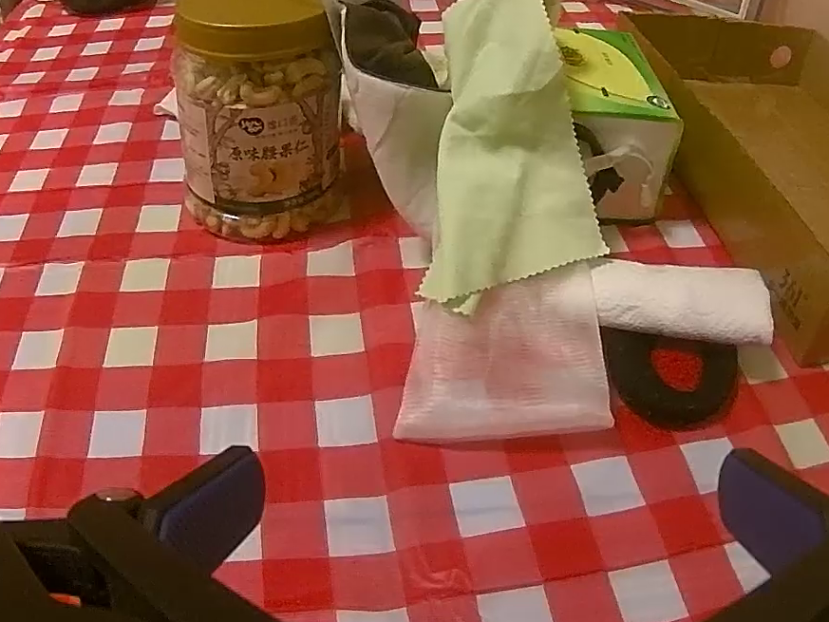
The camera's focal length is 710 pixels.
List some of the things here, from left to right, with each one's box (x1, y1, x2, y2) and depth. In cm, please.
- cardboard box: [555, 28, 682, 222]; 40.2 cm
- rolled white towel: [591, 259, 773, 345]; 34.5 cm
- black tape roll: [601, 329, 739, 429]; 34.6 cm

